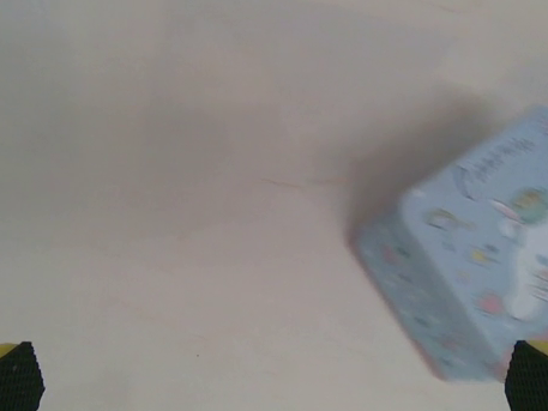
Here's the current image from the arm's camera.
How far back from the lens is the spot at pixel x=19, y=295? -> 10.6in.
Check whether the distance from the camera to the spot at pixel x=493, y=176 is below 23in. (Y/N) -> Y.
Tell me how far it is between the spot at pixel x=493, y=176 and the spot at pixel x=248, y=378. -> 8.1in.
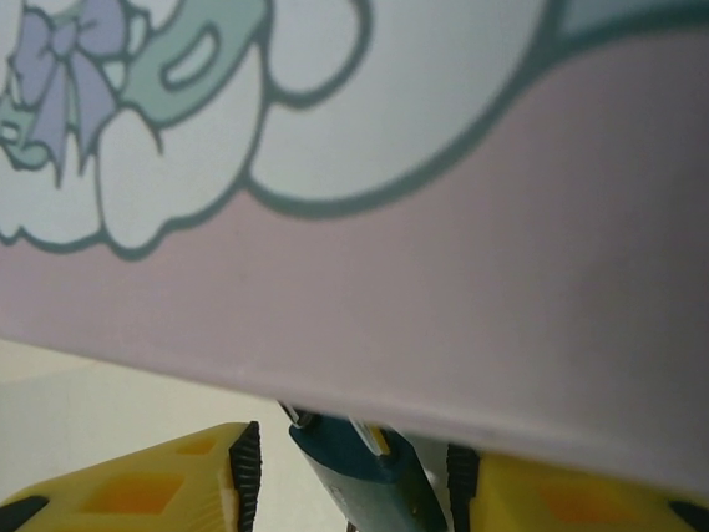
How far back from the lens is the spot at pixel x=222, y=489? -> 2.7in.
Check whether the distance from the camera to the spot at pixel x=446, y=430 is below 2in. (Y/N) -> N.
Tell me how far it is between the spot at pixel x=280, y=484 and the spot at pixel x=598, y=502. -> 3.3in.
